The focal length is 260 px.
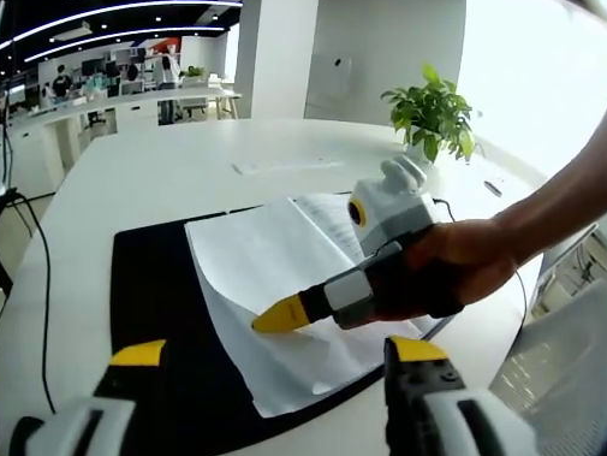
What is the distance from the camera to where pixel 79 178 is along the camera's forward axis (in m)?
0.428

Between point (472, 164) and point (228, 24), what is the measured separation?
6937mm

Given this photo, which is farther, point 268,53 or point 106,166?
point 268,53

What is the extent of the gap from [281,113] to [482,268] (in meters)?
3.101

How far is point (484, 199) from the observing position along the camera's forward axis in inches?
27.70

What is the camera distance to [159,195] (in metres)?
0.411

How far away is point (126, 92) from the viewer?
108.16 inches

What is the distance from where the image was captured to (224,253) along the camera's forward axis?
1.023ft

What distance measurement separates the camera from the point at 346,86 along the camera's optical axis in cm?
293.6

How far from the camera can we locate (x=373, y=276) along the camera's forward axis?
0.579ft

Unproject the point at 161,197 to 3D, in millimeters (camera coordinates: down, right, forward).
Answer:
(-55, -254, 404)

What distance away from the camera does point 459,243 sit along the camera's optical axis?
0.574 ft

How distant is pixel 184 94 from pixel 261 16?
1220mm

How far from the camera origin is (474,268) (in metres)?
0.169

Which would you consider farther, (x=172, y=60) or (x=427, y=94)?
(x=172, y=60)

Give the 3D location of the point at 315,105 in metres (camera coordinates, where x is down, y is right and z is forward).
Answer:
(-1.843, 0.215, 3.513)

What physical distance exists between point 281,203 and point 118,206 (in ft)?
0.971

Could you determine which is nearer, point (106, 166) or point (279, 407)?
point (279, 407)

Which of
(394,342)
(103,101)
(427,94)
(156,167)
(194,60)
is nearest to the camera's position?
(394,342)

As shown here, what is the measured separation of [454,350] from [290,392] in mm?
194

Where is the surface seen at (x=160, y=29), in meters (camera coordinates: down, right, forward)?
(-5.270, -3.564, 4.307)

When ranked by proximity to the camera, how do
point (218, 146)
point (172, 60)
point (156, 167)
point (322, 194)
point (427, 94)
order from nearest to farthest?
point (322, 194) < point (156, 167) < point (218, 146) < point (427, 94) < point (172, 60)

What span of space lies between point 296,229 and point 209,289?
0.516ft
